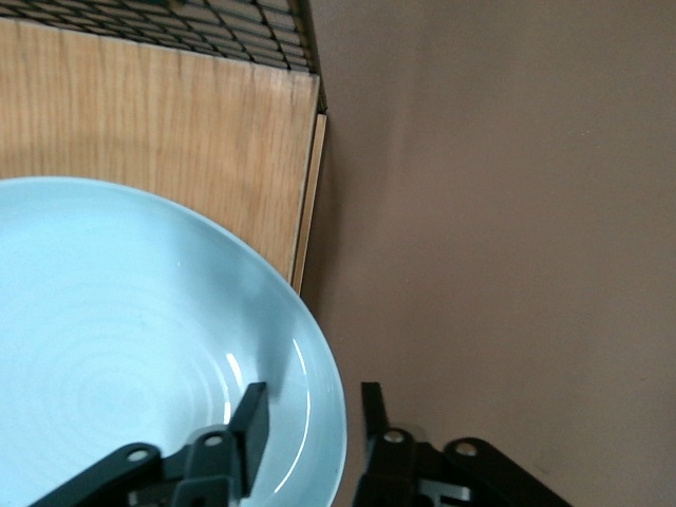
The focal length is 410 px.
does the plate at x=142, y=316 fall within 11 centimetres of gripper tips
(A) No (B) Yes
B
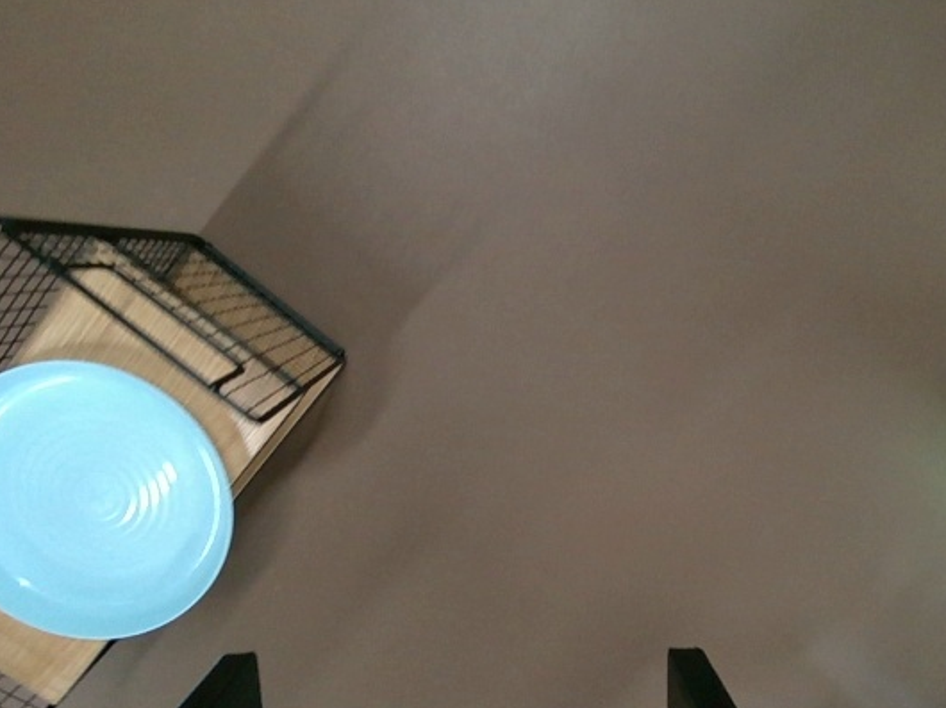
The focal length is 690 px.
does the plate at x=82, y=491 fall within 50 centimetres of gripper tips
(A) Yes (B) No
A
